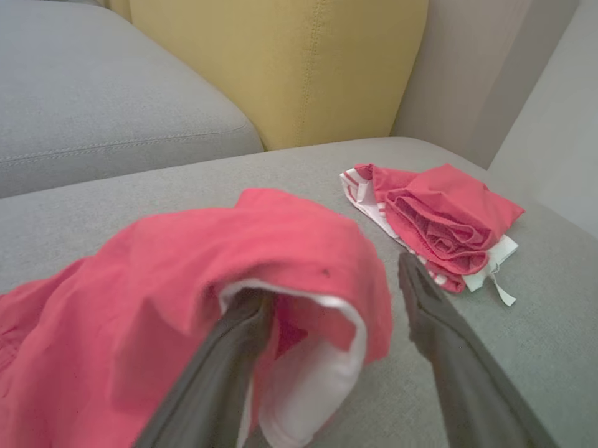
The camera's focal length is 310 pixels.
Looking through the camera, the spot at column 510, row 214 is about 35 cm away.
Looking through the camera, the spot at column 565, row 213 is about 69 cm away.
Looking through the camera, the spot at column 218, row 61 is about 73 cm away.
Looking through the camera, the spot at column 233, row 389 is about 7 cm away.
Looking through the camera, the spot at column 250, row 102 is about 66 cm away.
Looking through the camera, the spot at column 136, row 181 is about 34 cm away.
